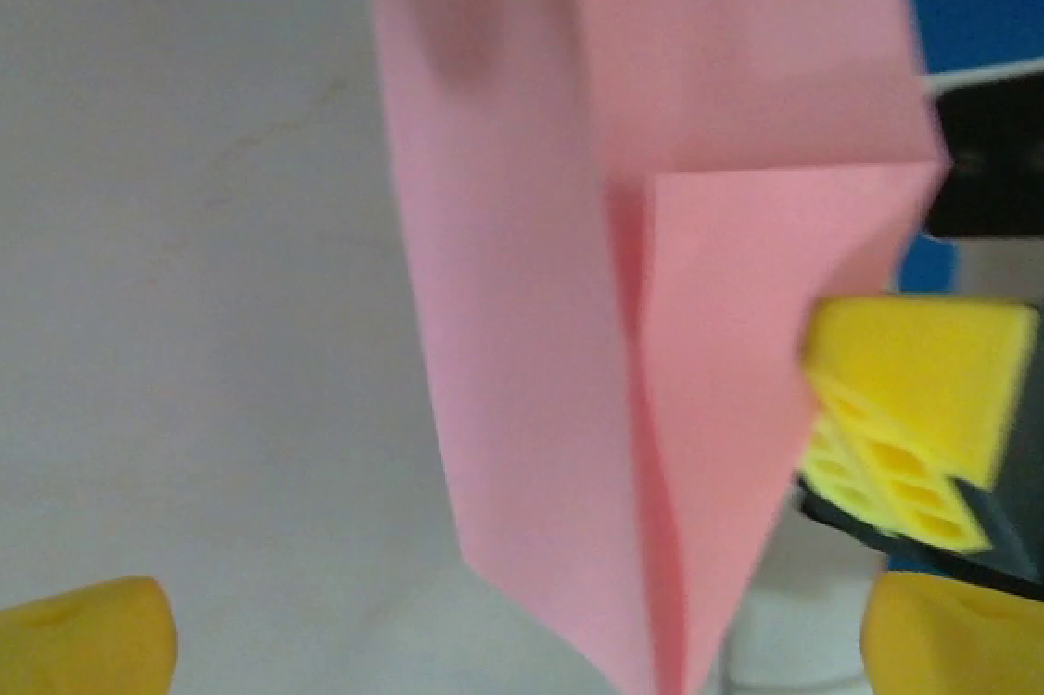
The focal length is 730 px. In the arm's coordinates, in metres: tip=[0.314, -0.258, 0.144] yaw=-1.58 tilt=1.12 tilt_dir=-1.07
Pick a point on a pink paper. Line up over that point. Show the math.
Pink paper: pixel (661, 130)
Going straight down, the gripper lands at: (6, 512)
Offset right in the image ~ 0.031 m
Offset up in the image ~ 0.067 m
Image right, in the arm's axes = (cos(yaw), sin(yaw)) = (cos(-1.58), sin(-1.58)) = (-0.009, -1.000)
Image up, in the arm's axes = (-sin(yaw), cos(yaw)) = (1.000, -0.009)
Move = offset right * image right + offset up * image up = 0.031 * (-0.009, -1.000) + 0.067 * (1.000, -0.009) = (0.067, -0.032) m
Target = tip + move = (0.314, -0.258) + (0.067, -0.032) = (0.381, -0.290) m
Distance to move = sqrt(0.067**2 + (-0.032)**2) = 0.074 m
Lined up before moving (within 0.02 m)? 0.074 >= 0.02, so no
